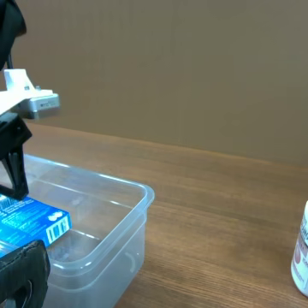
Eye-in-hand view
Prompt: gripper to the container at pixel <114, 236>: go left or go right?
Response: Looks like left.

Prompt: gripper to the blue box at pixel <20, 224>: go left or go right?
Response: Looks like left.

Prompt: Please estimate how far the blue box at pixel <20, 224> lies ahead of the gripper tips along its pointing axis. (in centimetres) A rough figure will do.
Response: Around 19 centimetres to go.

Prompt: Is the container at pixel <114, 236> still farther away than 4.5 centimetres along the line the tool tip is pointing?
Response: Yes

